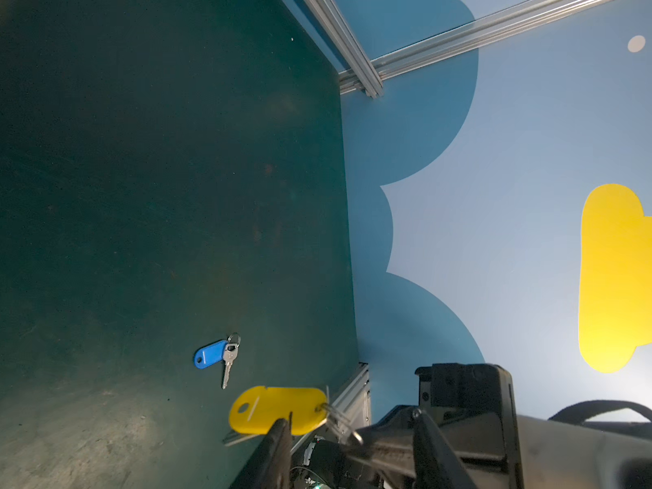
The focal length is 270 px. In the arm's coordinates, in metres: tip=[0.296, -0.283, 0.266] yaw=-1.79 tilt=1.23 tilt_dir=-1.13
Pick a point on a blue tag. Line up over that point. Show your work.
Blue tag: at (210, 353)
Going straight down, the gripper lands at: (23, 375)
Error right in the picture ≈ 0.151 m
Error up in the picture ≈ -0.003 m
Picture right, in the arm's axes = (cos(yaw), sin(yaw)) = (cos(-1.79), sin(-1.79)) = (-0.217, -0.976)
Picture up, in the arm's axes = (-sin(yaw), cos(yaw)) = (0.976, -0.217)
Move = error right × picture right + error up × picture up = 0.151 × (-0.217, -0.976) + (-0.003) × (0.976, -0.217) = (-0.036, -0.147) m
New position = tip + move = (0.296, -0.283) + (-0.036, -0.147) = (0.260, -0.430) m
Length of the move = √((-0.036)² + (-0.147)²) = 0.151 m
Lined up to begin with (within 0.02 m)? 0.151 ≥ 0.02, so no
